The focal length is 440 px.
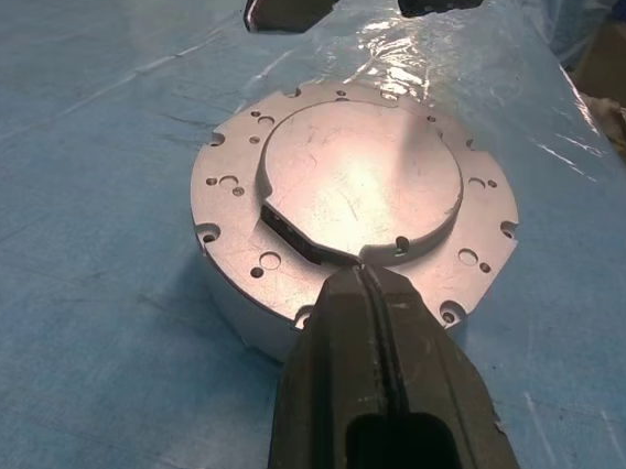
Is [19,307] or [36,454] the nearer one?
[36,454]

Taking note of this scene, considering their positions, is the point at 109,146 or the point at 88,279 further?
the point at 109,146

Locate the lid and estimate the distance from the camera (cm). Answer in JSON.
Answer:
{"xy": [356, 184], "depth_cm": 11.6}

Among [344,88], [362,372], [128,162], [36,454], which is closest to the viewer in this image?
[362,372]

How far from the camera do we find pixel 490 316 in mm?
149

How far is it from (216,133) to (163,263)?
48 millimetres

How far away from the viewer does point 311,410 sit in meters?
0.061

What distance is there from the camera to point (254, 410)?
0.367 feet

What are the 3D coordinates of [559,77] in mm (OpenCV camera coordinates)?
(210, -134, 370)

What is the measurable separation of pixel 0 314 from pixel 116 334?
1.33 inches

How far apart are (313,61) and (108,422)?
0.277 meters

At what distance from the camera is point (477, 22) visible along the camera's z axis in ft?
1.598

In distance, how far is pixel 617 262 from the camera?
0.598 feet

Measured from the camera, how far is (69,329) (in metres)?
0.122

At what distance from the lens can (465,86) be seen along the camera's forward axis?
32.1cm

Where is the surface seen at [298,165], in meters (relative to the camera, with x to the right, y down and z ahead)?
(-0.004, -0.018, 0.118)

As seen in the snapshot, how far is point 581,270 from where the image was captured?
17.5 centimetres

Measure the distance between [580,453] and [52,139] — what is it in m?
0.230
